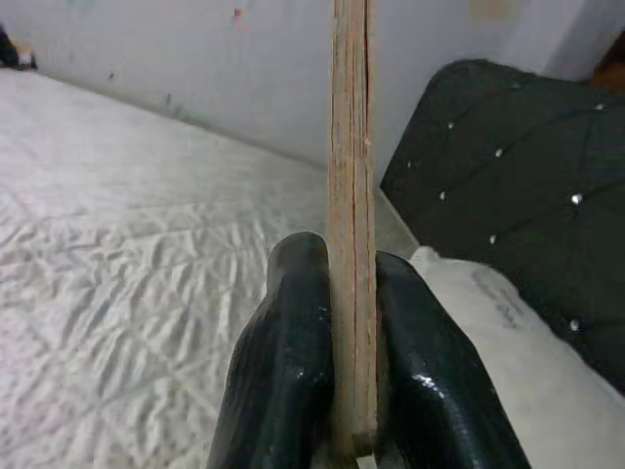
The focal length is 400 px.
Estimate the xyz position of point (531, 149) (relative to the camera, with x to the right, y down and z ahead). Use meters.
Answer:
(0.504, -0.194, 0.918)

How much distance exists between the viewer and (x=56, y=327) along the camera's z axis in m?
0.519

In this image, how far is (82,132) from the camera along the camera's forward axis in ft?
3.385

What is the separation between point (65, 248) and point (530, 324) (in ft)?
2.564

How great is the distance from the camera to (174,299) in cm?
64.4

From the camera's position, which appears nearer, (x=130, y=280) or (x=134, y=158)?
(x=130, y=280)

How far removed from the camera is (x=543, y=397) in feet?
1.724

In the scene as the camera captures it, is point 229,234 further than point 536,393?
Yes

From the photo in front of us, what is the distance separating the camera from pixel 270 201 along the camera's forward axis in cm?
109.9

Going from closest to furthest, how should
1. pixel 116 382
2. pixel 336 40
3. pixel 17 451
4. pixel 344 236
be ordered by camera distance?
pixel 344 236 → pixel 336 40 → pixel 17 451 → pixel 116 382

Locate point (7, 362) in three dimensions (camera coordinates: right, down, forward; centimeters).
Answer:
(-35.8, 15.1, 45.8)

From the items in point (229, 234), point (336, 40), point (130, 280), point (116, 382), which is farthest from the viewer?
point (229, 234)

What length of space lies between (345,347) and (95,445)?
0.474 m

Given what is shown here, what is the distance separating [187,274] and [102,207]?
242 millimetres

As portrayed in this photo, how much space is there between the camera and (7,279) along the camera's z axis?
0.555m

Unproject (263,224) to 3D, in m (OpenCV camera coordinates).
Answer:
(-0.128, -0.020, 0.972)

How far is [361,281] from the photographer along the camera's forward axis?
0.223 feet

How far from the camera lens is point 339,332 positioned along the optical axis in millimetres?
68

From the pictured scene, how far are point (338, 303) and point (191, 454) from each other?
1.540ft

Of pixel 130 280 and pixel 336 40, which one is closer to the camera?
pixel 336 40

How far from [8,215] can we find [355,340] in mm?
802

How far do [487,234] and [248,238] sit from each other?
22.84 inches

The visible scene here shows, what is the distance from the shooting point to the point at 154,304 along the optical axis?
61.9 cm
